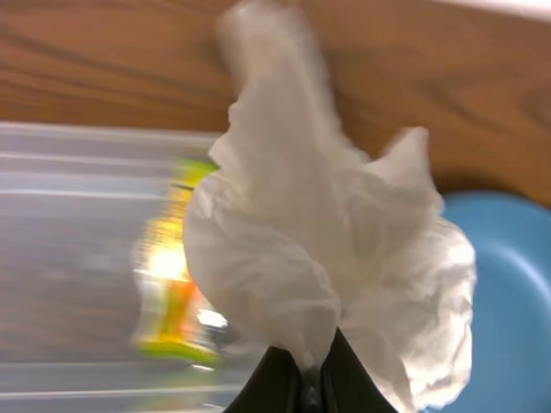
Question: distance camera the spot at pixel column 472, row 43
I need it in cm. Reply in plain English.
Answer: The estimated depth of the spot at pixel column 472, row 43 from the camera is 33.2 cm.

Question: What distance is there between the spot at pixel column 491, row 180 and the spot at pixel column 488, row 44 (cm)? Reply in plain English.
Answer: The segment joining the spot at pixel column 491, row 180 and the spot at pixel column 488, row 44 has a length of 13.5 cm.

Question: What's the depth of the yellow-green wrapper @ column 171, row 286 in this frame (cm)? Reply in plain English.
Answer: The yellow-green wrapper @ column 171, row 286 lies at roughly 23.1 cm from the camera.

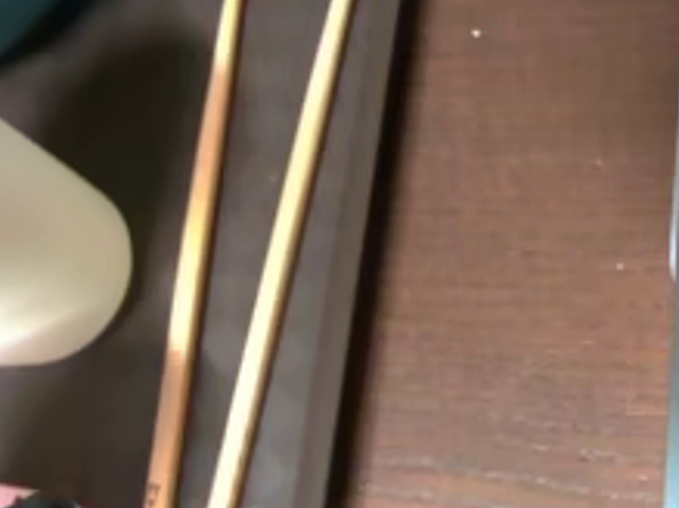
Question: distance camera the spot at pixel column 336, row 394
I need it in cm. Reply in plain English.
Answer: The estimated depth of the spot at pixel column 336, row 394 from the camera is 30.2 cm.

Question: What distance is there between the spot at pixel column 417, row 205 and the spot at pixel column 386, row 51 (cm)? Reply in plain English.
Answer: The segment joining the spot at pixel column 417, row 205 and the spot at pixel column 386, row 51 has a length of 5.1 cm.

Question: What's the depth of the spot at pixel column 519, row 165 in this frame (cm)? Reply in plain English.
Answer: The spot at pixel column 519, row 165 lies at roughly 30.0 cm from the camera.

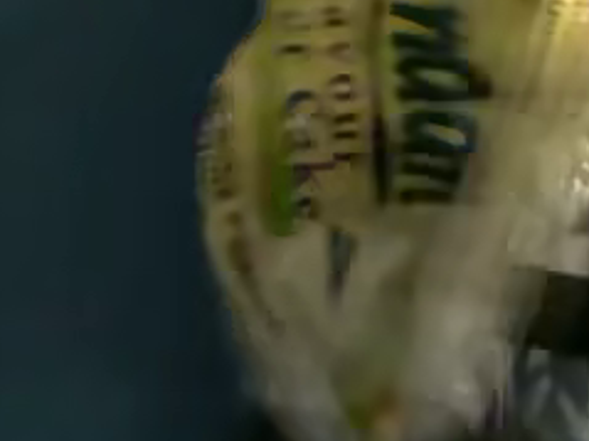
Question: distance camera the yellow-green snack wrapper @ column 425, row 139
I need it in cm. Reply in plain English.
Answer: The estimated depth of the yellow-green snack wrapper @ column 425, row 139 from the camera is 8.1 cm.

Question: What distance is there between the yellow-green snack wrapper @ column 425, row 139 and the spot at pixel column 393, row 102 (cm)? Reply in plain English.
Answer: The segment joining the yellow-green snack wrapper @ column 425, row 139 and the spot at pixel column 393, row 102 has a length of 0.5 cm.

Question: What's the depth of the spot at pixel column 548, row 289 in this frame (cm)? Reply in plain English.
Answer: The spot at pixel column 548, row 289 lies at roughly 8.2 cm from the camera.

